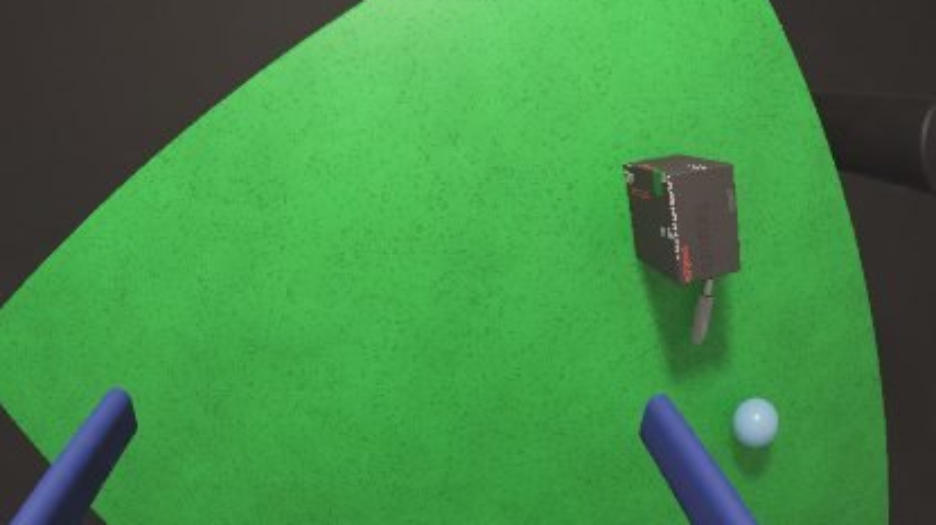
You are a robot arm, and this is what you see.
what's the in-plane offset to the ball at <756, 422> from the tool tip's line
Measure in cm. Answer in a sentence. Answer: The sideways and vertical offset from the gripper's axis to the ball at <756, 422> is 28.3 cm to the right and 16.2 cm down.
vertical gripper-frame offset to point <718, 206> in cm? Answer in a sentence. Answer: In the gripper's frame, point <718, 206> sits relative to its pointing line, up or down, at 0.5 cm up.
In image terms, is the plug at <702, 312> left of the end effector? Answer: No
